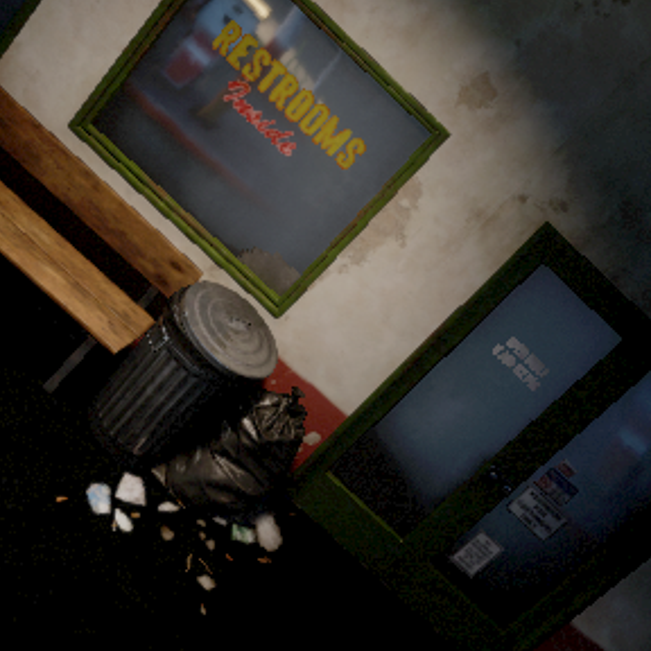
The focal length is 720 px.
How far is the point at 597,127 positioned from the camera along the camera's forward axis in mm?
3711

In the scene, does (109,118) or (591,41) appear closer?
(591,41)

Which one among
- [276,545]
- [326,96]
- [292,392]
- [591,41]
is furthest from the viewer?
[276,545]

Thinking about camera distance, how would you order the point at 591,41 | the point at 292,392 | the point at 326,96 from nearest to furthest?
the point at 591,41
the point at 326,96
the point at 292,392

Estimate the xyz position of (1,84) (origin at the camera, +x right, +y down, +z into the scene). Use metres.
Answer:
(-1.94, -1.49, 4.63)

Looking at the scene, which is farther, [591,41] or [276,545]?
[276,545]

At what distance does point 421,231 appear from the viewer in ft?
13.8

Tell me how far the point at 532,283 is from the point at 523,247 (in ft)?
0.90

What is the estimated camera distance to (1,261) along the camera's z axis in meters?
4.94

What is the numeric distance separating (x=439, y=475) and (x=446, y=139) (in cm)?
220

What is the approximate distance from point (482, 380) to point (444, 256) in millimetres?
857

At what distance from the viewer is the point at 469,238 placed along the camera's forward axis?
13.5ft

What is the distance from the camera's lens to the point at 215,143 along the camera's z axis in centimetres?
443

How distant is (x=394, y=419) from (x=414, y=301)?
0.85 meters

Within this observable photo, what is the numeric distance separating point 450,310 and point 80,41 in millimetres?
2724

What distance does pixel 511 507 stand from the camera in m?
4.75

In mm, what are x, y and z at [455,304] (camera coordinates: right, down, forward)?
(793, -135, 4287)

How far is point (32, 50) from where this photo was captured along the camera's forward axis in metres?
4.50

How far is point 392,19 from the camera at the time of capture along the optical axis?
383 centimetres

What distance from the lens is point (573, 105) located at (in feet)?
12.2

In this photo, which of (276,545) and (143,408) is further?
(276,545)

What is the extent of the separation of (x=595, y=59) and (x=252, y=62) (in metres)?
1.97

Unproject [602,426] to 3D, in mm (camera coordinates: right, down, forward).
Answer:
(1728, 620, 4391)
